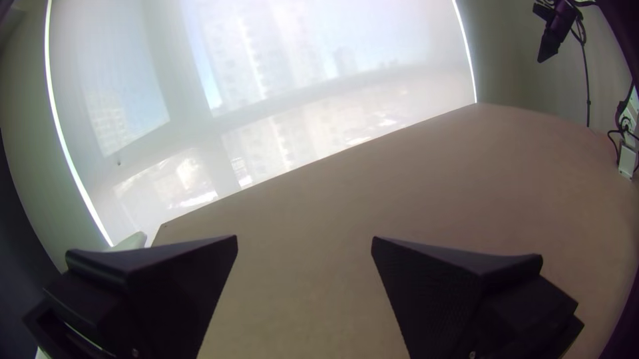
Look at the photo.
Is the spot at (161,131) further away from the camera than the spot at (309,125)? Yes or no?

No.

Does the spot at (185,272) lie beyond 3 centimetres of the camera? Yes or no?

Yes.

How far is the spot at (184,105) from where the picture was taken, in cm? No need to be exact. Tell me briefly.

About 63 centimetres from the camera.

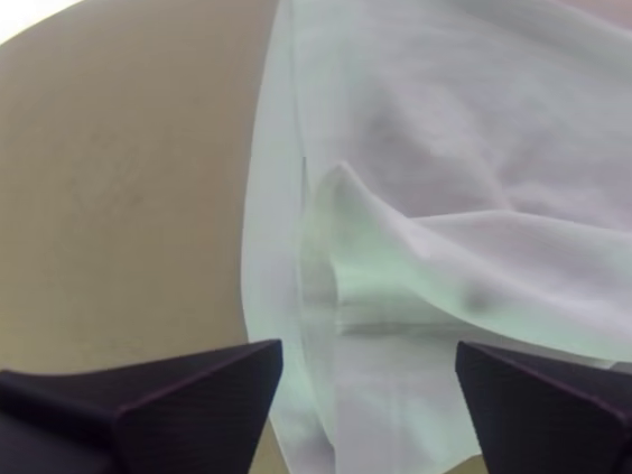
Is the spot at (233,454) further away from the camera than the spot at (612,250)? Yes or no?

No.

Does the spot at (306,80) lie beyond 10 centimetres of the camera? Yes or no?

Yes.

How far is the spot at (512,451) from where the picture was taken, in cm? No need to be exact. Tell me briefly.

About 7 centimetres from the camera.

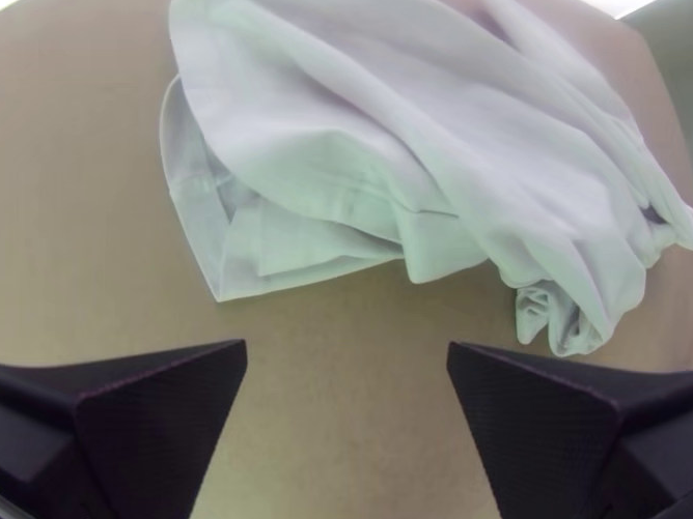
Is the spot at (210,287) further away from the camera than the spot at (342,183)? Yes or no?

Yes.

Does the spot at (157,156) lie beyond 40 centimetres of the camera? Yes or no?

No.

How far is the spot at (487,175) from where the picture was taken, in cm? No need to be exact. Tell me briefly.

About 17 centimetres from the camera.

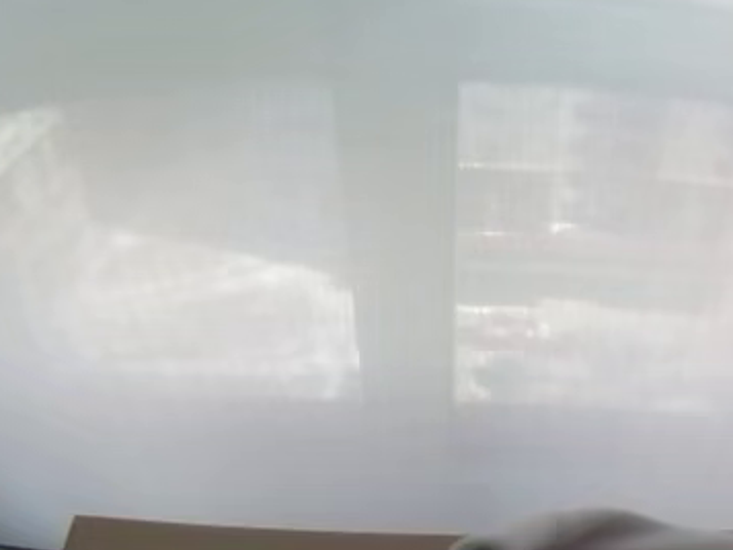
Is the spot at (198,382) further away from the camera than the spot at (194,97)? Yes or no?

Yes.

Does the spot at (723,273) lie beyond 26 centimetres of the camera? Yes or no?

Yes.

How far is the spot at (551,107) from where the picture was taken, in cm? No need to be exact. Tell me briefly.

About 44 centimetres from the camera.

